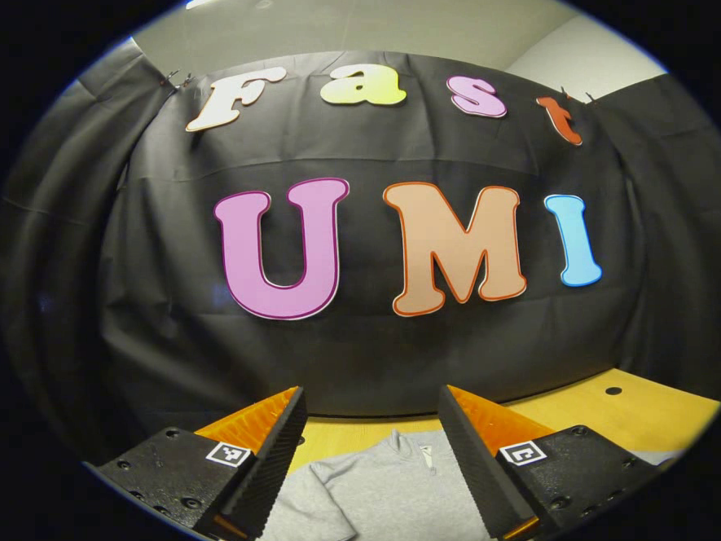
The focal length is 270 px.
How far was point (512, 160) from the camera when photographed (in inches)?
22.65

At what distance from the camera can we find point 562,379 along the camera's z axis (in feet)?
1.597

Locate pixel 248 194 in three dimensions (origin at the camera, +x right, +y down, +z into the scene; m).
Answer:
(-0.267, -0.206, 0.558)

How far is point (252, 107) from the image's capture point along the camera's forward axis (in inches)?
23.95

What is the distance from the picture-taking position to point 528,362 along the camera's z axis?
50.3 centimetres

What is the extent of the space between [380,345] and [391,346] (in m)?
0.024

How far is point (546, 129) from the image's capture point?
1.939 ft

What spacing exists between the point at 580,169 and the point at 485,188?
0.403m

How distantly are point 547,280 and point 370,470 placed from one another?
602 mm

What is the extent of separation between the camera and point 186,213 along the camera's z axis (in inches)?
21.87

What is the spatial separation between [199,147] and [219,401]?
804 millimetres

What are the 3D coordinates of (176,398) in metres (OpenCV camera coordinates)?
(-0.508, 0.388, 0.494)

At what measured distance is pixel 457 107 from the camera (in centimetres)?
60.1

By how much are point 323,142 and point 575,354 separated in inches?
35.31

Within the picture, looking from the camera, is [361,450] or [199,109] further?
[199,109]

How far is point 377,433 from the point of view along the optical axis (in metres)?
0.486

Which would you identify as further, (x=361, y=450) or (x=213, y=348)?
(x=213, y=348)

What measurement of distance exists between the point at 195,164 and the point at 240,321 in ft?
1.684

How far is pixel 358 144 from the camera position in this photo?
58.4 centimetres

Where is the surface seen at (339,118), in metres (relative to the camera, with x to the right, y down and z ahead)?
(-0.063, -0.469, 0.598)
